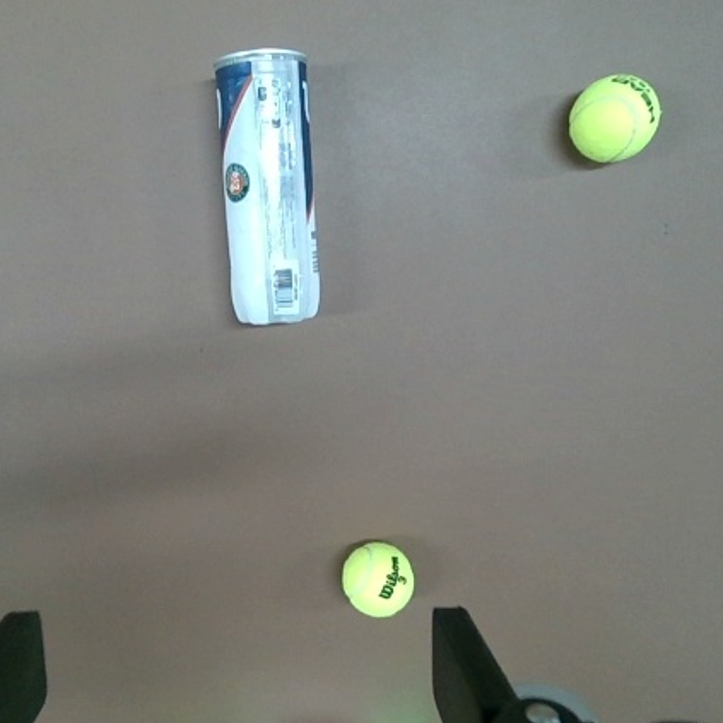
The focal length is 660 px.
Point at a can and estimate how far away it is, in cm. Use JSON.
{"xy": [262, 81], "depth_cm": 50.1}
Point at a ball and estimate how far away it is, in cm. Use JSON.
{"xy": [614, 115], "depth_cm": 51.2}
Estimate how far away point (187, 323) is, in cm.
61.2
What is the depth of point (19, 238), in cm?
59.7
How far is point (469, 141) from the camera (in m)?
0.57
